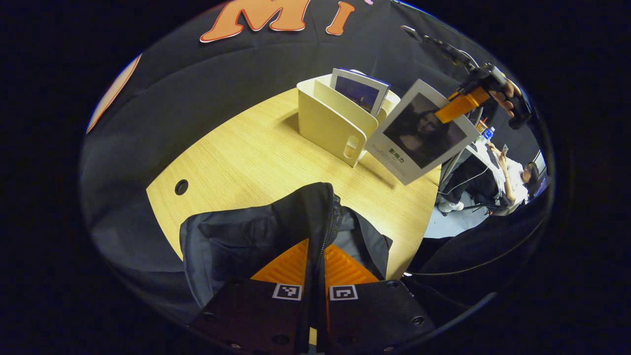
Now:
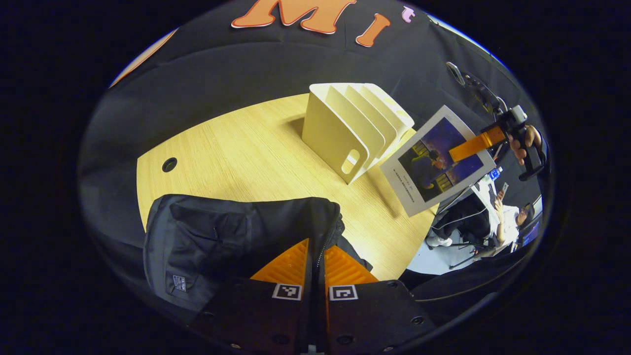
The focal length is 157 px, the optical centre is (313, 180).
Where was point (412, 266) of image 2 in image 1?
[429, 233]
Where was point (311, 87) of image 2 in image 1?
[298, 85]
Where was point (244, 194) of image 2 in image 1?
[262, 197]
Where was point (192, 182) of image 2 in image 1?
[210, 198]
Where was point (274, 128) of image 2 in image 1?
[271, 130]
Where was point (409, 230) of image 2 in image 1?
[417, 199]
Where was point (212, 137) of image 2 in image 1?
[214, 150]
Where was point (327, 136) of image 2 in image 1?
[324, 128]
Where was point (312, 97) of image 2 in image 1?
[301, 95]
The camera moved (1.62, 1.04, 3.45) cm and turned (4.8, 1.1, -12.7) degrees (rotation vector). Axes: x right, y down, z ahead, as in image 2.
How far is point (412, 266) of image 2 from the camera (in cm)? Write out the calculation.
In image 1: (429, 233)
Lens distortion: too large to triangulate
Depth ≈ 112.2 cm
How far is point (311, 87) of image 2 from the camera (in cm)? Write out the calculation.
In image 1: (298, 85)
Lens distortion: too large to triangulate
Depth ≈ 33.2 cm
